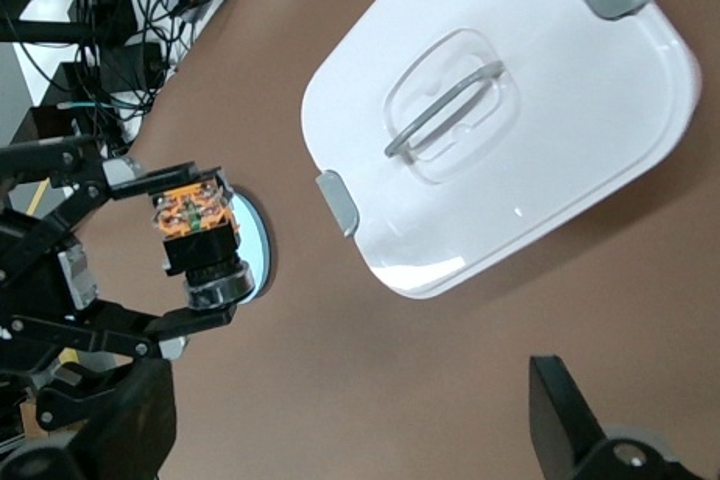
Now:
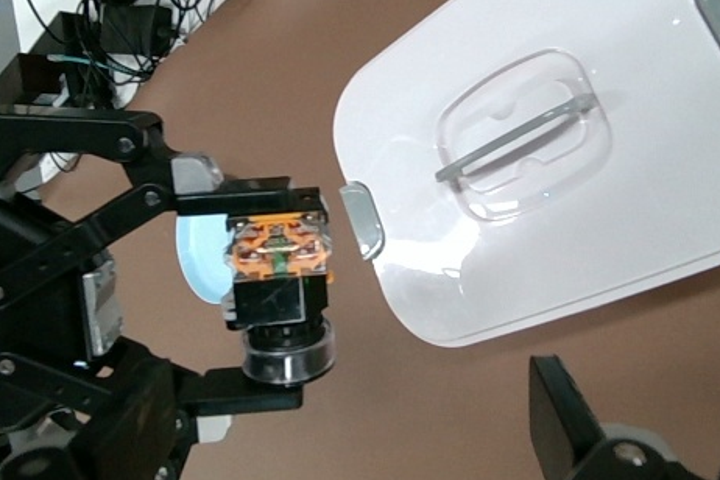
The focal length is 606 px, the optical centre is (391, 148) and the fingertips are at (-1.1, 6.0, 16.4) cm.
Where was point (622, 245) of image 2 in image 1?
[540, 186]
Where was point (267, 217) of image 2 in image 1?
[176, 190]
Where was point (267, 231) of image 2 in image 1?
[179, 200]
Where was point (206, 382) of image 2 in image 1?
[164, 320]
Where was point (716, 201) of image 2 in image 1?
[604, 136]
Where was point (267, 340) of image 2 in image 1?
[198, 279]
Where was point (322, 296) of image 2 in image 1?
[231, 241]
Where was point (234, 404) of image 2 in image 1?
[183, 328]
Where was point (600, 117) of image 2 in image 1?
[509, 80]
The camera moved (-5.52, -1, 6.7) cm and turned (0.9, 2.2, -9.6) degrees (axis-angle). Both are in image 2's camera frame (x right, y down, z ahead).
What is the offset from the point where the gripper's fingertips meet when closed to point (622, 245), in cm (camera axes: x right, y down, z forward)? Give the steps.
Same point in image 1: (540, 186)
Lens distortion: small
Without the rotation = (540, 186) rotated by (-0.9, -2.2, 9.6) degrees = (507, 217)
Parallax in x = 507 - 622 = -115 px
Pixels from centre = 507 - 391 = 116 px
Depth = (focal length × move right - pixels from centre × move ahead) / parallax = (606 × (-5.52) - 116 × 6.7) / (-115) = (-3345.12 - 777.2) / (-115) = -4122.32 / (-115) = 35.8 cm
Right of the camera = (x - centre x) × depth / focal length = (622 - 391) × 35.8 / 606 = 13.6 cm
Down from the camera = (y - centre y) × depth / focal length = (245 - 148) × 35.8 / 606 = 5.7 cm
From the fingertips = (right, down, depth) - fingertips = (13.6, 5.7, 35.8) - (-1.1, 6.0, 16.4) = (14.7, -0.3, 19.4) cm
Between the fingers? no
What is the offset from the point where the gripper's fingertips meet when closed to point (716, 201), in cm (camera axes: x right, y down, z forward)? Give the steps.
Same point in image 1: (604, 136)
Lens distortion: small
Without the rotation = (604, 136) rotated by (-0.9, -2.2, 9.6) degrees = (577, 179)
Parallax in x = 577 - 716 = -139 px
Pixels from centre = 577 - 391 = 186 px
Depth = (focal length × move right - pixels from centre × move ahead) / parallax = (606 × (-5.52) - 186 × 6.7) / (-139) = (-3345.12 - 1246.2) / (-139) = -4591.32 / (-139) = 33.0 cm
Right of the camera = (x - centre x) × depth / focal length = (716 - 391) × 33.0 / 606 = 17.7 cm
Down from the camera = (y - centre y) × depth / focal length = (201 - 148) × 33.0 / 606 = 2.9 cm
From the fingertips = (right, down, depth) - fingertips = (17.7, 2.9, 33.0) - (-1.1, 6.0, 16.4) = (18.8, -3.1, 16.6) cm
Between the fingers? no
